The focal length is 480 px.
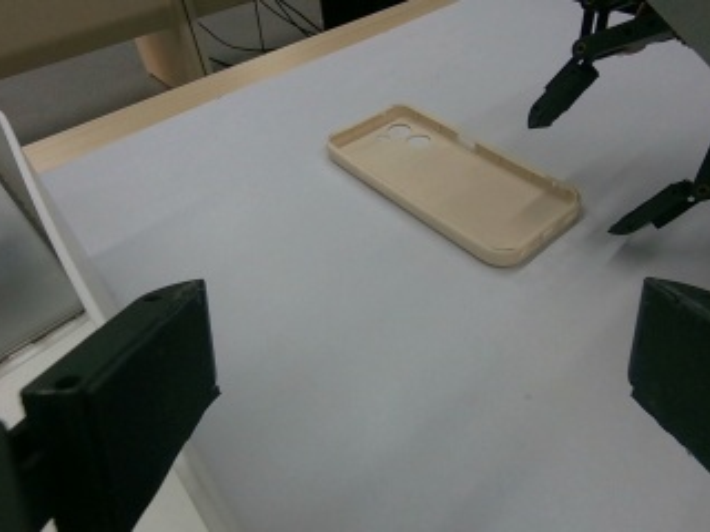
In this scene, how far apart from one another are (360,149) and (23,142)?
188.8 cm

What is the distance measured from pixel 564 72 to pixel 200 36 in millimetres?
1677

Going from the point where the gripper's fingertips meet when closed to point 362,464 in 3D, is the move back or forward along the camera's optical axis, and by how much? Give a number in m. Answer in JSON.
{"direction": "forward", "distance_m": 0.085}

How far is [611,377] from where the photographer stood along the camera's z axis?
8.42 inches

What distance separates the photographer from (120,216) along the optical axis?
1.062 ft

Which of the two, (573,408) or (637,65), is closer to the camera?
(573,408)

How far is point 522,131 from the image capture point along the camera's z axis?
36.0 cm

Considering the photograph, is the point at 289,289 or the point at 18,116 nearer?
the point at 289,289

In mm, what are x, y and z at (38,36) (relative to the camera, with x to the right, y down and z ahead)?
(-881, -642, 1389)

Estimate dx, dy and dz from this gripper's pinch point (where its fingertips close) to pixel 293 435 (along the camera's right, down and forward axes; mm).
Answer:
(-42, 65, 96)

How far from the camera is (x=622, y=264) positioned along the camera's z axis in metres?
0.260

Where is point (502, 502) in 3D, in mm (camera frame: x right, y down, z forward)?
(57, 91, 182)

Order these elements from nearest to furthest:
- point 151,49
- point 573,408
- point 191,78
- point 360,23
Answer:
point 573,408 → point 360,23 → point 191,78 → point 151,49

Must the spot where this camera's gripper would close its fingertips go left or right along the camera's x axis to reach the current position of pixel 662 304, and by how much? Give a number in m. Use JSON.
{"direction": "right", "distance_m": 0.038}

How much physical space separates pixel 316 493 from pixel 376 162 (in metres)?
0.225

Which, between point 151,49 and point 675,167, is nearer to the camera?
point 675,167

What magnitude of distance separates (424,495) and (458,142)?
0.249 metres

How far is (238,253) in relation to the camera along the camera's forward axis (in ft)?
0.951

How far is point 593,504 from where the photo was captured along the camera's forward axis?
178 mm

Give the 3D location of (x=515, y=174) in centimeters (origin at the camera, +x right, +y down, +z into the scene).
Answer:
(10.9, -6.3, 32.0)

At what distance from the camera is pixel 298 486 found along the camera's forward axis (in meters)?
0.193

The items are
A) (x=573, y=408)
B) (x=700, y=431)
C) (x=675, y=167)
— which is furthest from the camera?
(x=675, y=167)

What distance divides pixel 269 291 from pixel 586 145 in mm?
251

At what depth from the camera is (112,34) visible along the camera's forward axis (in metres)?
1.492

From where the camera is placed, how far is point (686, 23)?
189mm

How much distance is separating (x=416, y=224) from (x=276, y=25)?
84.59 inches

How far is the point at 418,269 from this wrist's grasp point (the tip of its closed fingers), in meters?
0.159
